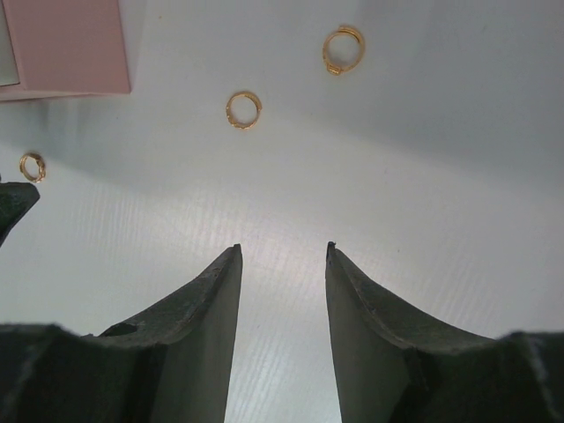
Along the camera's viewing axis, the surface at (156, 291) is 11.0 inches out.
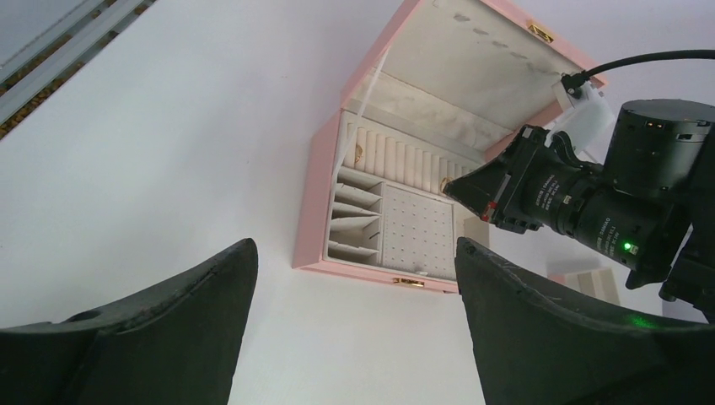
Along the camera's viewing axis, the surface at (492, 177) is 14.5 inches out.
